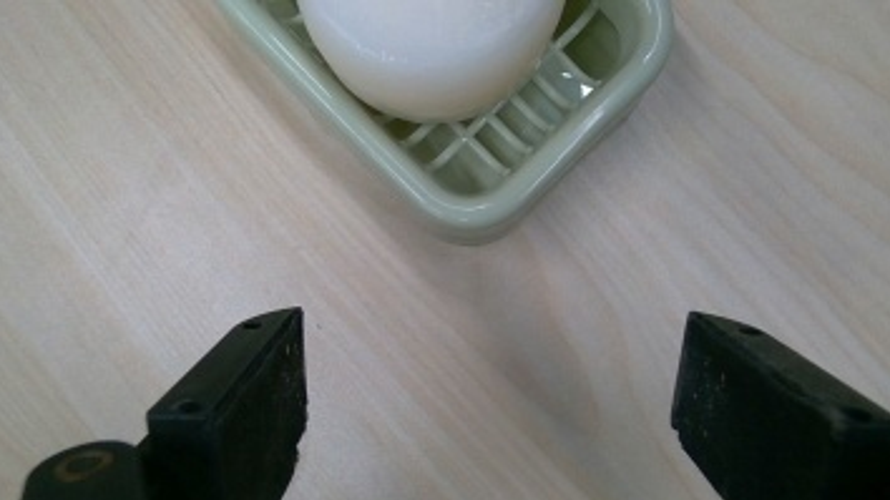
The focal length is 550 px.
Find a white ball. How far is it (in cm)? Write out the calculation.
Location: (431, 56)
Edges: (328, 61), (536, 61)
Size in pixels = 536 − 328 = 208 px
Physical size ≈ 4.9 cm
Distance = focal length × physical size ÷ size in pixels = 550 × 4.9 ÷ 208 = 13.0 cm
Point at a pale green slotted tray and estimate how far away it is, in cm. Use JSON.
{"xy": [471, 169], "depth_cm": 16.3}
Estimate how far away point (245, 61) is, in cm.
17.5
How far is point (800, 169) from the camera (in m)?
0.167
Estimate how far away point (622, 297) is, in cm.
17.2
